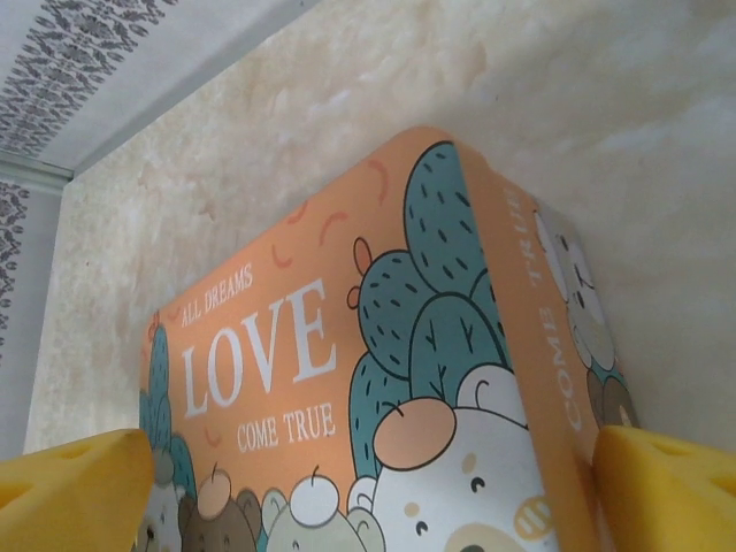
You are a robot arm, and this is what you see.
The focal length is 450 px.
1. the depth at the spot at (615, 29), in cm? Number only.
14.7
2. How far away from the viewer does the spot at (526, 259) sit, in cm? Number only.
10.2
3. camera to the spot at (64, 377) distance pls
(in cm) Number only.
55.1
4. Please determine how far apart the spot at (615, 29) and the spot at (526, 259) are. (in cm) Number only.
10.1
